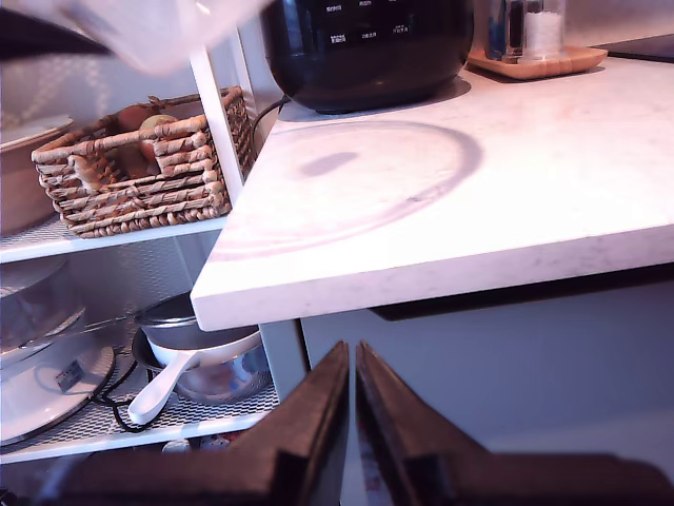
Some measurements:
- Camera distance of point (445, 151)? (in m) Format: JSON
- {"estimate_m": 0.347}
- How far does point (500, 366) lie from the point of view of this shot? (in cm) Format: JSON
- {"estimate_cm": 24.0}
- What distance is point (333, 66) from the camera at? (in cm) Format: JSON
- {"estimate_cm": 49.1}
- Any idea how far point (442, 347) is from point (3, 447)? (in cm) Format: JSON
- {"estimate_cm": 81.1}
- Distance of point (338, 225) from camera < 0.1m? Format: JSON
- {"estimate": false}
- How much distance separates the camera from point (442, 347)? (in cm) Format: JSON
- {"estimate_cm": 23.5}
